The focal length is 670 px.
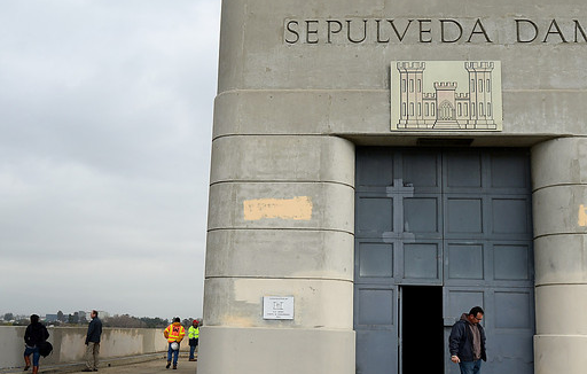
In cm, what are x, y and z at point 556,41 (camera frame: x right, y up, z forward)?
(469, 258, 1199)

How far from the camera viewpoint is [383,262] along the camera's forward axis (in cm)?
1224

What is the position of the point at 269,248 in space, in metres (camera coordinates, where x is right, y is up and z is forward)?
(-0.41, -1.07, 11.59)

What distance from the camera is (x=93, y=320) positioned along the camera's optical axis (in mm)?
19934

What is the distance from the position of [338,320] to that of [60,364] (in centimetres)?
1242

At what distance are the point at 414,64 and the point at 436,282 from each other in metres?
3.95

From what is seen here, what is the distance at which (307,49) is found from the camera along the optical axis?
12289mm

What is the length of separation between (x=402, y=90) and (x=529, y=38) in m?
2.45

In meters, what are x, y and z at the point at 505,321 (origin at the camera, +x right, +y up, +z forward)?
(3.79, -2.42, 11.86)

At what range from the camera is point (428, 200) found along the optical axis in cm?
1241

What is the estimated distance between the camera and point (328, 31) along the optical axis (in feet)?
40.5

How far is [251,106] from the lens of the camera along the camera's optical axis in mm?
12107

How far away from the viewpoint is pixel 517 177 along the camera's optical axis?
12.4 m

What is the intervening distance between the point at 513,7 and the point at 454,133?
8.55ft

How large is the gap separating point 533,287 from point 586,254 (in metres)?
1.16

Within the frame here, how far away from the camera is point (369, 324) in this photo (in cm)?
1200

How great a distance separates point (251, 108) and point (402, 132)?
108 inches

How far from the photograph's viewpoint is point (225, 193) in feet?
39.0
